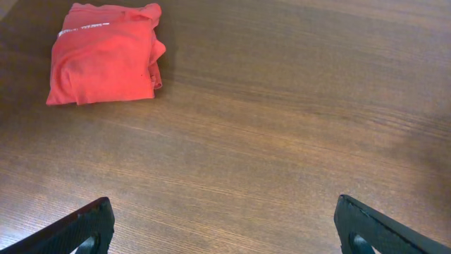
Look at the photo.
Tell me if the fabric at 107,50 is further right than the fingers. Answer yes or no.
no

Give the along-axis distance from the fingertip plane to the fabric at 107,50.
32.3 cm

